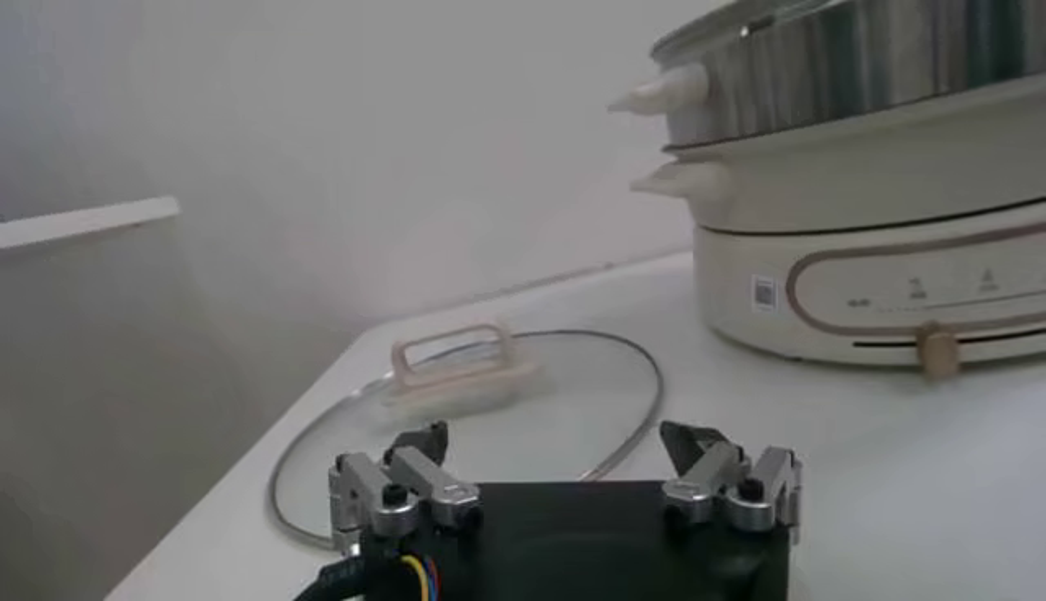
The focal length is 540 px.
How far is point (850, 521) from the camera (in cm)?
22.0
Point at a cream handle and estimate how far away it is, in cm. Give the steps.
Location: (409, 378)
Endpoints: (392, 369), (513, 342)
Span in the image = √((513 − 392)² + (369 − 342)²) = 124 px
Physical span ≈ 9.4 cm
Depth = focal length × physical span / span in the image = 540 × 9.4 / 124 = 40.9 cm
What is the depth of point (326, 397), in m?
0.527
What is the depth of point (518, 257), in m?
0.731
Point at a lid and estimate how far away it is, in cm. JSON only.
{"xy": [549, 428], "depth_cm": 35.4}
